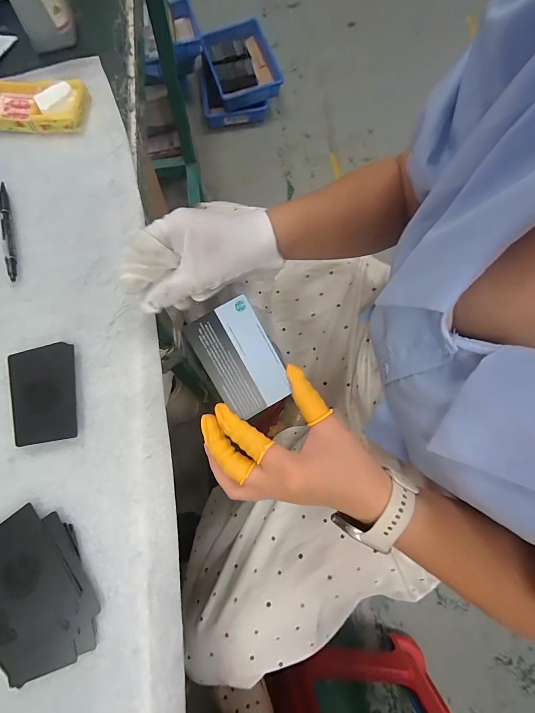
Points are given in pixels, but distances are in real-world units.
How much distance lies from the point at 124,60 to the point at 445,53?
1.500 m

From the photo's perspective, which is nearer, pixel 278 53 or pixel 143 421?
pixel 143 421

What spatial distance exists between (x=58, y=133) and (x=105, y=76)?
0.094m

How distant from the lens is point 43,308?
0.299m

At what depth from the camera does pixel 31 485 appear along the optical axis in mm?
252

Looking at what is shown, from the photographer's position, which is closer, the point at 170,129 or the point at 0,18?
the point at 0,18

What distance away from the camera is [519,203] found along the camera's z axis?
0.200m

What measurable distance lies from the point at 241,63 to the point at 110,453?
1563mm

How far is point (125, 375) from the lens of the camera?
0.284 metres

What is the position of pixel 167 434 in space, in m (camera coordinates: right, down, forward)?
(-0.092, 0.072, 0.281)

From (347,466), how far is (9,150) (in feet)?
1.585

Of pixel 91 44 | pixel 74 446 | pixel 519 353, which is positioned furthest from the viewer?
pixel 91 44

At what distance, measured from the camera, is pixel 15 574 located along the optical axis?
0.736 feet

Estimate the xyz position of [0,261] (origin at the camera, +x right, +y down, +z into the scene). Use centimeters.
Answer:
(-27.1, -9.3, 30.7)

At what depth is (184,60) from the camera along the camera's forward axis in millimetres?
1248

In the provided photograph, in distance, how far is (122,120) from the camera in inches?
14.60

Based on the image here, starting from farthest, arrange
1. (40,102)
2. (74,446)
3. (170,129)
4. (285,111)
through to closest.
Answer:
1. (285,111)
2. (170,129)
3. (40,102)
4. (74,446)

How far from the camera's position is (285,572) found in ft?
1.211

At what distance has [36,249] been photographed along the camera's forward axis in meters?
0.315

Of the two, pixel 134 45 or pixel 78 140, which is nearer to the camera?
pixel 78 140

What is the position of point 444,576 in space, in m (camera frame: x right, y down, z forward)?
(0.135, 0.175, 0.265)

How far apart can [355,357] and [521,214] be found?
9.73 inches

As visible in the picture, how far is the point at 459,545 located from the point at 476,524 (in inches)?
0.85
